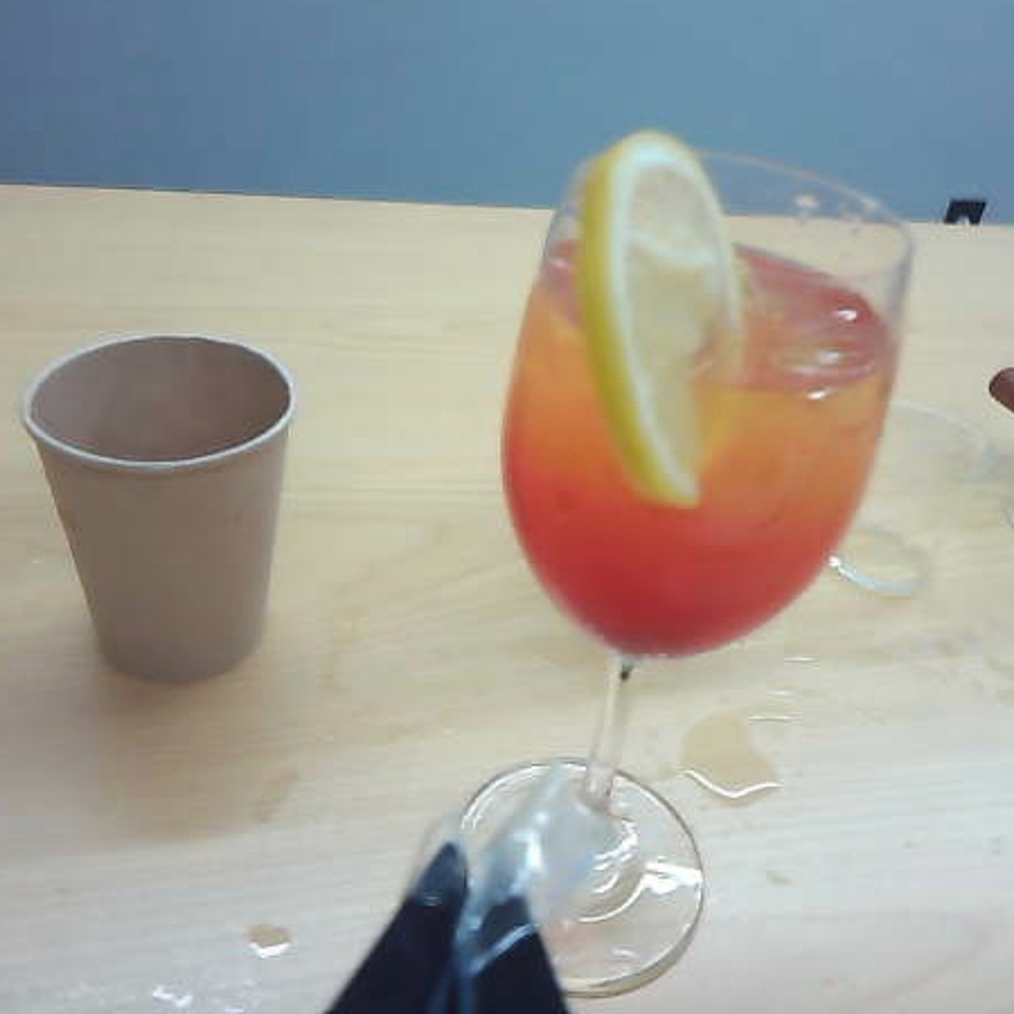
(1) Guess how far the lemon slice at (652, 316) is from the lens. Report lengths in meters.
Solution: Around 0.162 meters.
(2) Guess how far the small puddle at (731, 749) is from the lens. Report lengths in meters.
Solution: Around 0.344 meters.
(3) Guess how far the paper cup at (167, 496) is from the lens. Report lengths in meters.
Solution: Around 0.281 meters.
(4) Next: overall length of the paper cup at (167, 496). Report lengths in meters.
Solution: It comes to about 0.109 meters.
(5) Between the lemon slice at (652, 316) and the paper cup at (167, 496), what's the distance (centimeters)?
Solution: Approximately 17.4 centimeters.
